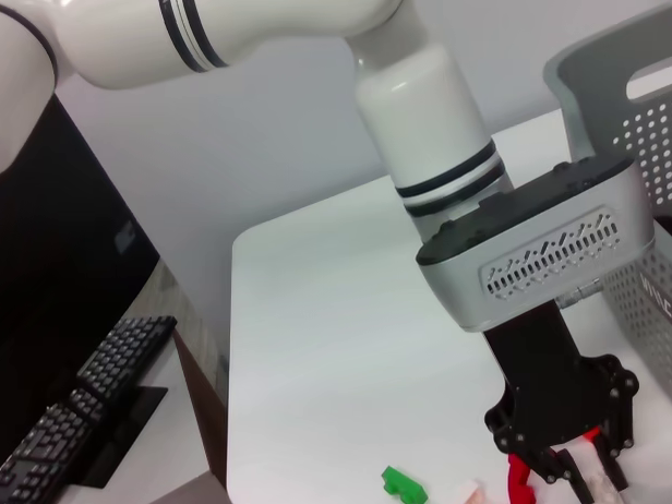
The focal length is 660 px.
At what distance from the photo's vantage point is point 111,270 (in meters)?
0.973

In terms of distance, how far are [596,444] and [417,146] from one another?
224mm

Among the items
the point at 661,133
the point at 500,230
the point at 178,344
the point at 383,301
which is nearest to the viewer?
the point at 500,230

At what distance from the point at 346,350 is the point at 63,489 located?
51.1 cm

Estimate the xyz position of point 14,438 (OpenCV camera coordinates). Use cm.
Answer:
(-39.2, 22.7, 81.9)

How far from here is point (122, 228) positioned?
0.990 m

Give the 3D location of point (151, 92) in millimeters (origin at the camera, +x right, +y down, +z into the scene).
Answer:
(-209, -181, 756)

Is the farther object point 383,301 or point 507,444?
point 383,301

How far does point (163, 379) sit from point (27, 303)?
0.791 feet

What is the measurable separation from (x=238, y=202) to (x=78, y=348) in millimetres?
307

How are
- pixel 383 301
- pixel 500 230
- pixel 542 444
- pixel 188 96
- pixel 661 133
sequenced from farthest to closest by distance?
pixel 188 96 > pixel 383 301 > pixel 661 133 > pixel 542 444 > pixel 500 230

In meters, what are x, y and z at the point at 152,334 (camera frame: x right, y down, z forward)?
(-0.290, 0.130, 1.052)

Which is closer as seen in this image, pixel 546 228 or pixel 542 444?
pixel 546 228

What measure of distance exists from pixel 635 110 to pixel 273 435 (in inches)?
15.15

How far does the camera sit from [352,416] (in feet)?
1.750

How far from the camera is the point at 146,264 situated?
1043mm

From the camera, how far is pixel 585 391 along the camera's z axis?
364mm

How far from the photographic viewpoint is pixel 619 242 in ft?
1.032

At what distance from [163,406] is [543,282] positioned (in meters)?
0.746

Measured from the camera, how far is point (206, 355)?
1828mm

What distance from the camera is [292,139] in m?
0.803

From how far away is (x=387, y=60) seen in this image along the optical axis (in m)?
0.342

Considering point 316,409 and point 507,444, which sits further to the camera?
point 316,409
